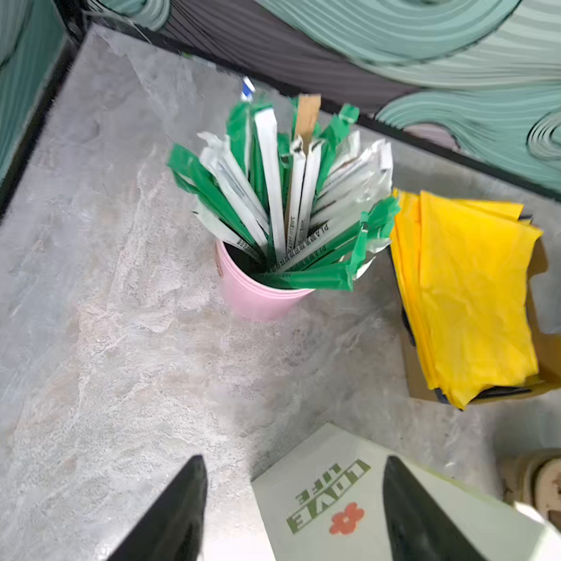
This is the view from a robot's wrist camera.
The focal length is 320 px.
Along the gripper's axis, how far is the pink cup ahead of the jaws? Report lengths in centimetres. Round it. 17
On which side, left or right, of the fingers is the pink cup? left
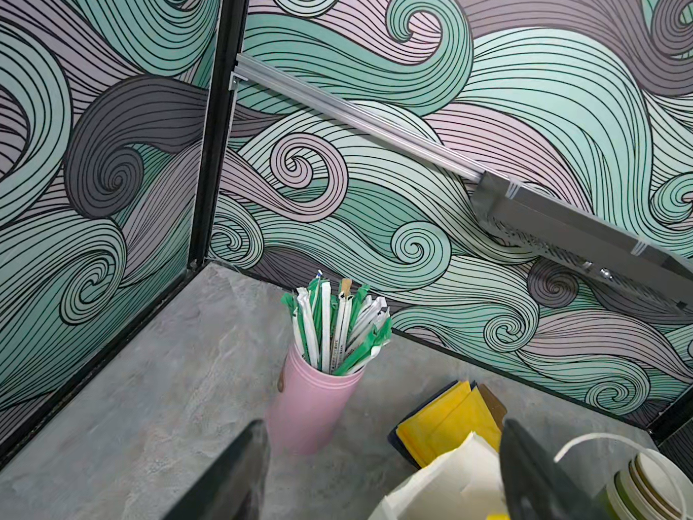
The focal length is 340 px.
Along the gripper's axis, how far is the pink cup ahead of the jaws? Report lengths in centimetres. Round it. 25
On which side, left or right, of the fingers is the pink cup? left
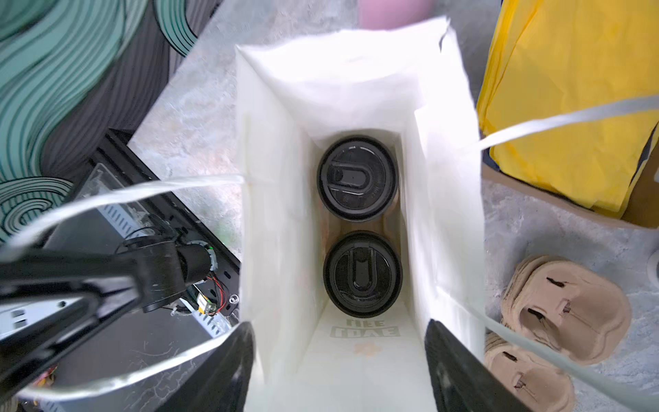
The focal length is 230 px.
Along the gripper's axis, how far is the black lid at 362,273 ahead of the jaws? Report lengths in centimetres. Round it. 13
On which side, left or right, of the fingers is the black lid at 362,273? right
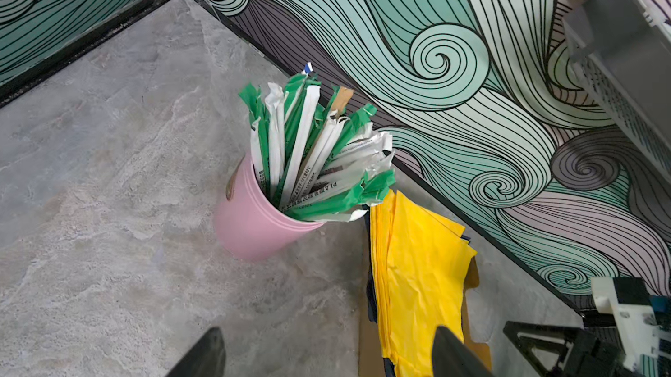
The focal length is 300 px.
Along the gripper's axis, how far is the pink cup ahead of the jaws? Report lengths in centimetres. Round it. 19
On which side, left or right, of the fingers is the pink cup? left
